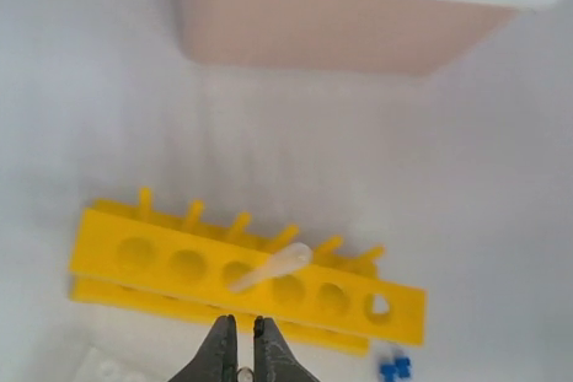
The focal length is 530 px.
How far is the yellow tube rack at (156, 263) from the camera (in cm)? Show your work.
Actual size ≈ 22.7 cm
Opposite edges: (77, 238), (425, 305)
Size in the image = √((425 - 77)² + (305 - 238)²) = 354 px
Distance = focal length × actual size / size in the image = 530 × 22.7 / 354 = 34.0 cm
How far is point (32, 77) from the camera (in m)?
0.41
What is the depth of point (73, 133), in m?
0.41
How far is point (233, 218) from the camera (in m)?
0.43
